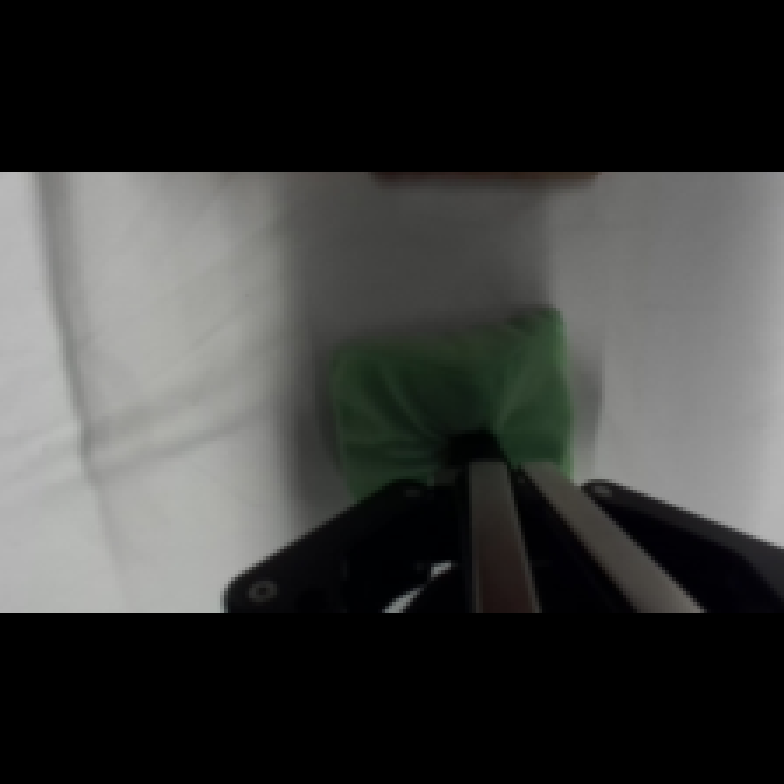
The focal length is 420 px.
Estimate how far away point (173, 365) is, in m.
0.172
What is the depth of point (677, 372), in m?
0.188
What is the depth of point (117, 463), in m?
0.180
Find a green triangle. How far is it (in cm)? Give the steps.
Location: (453, 407)
Edges: (336, 417), (569, 389)
Size in pixels = √((569 - 336)² + (417 - 389)²) = 235 px
Actual size ≈ 9.6 cm
Depth = focal length × actual size / size in pixels = 420 × 9.6 / 235 = 17.2 cm
